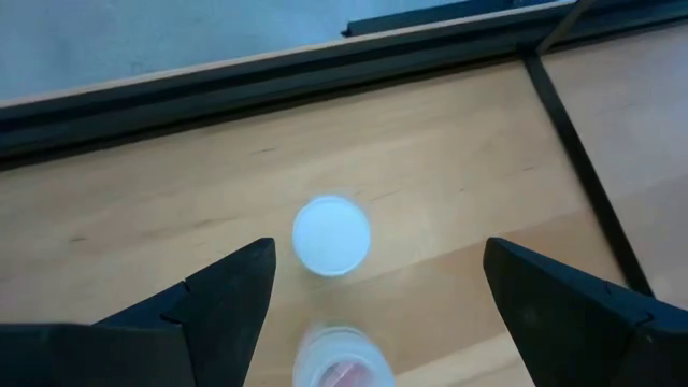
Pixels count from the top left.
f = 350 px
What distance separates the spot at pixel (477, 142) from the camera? 201 millimetres
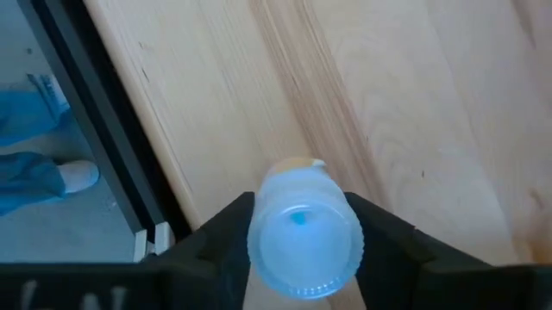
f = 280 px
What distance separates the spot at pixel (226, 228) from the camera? 72 millimetres
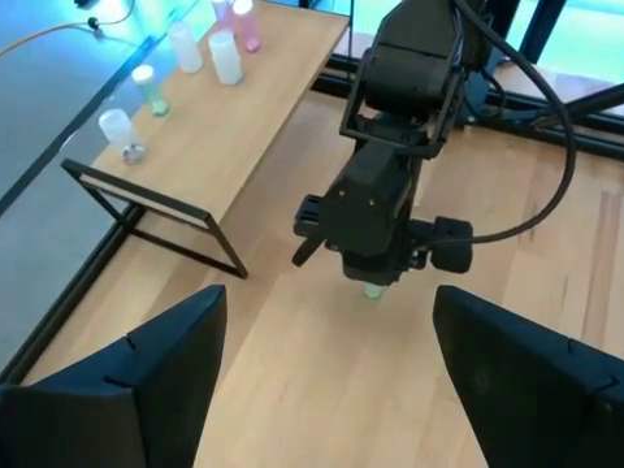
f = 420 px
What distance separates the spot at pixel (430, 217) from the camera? 614 millimetres
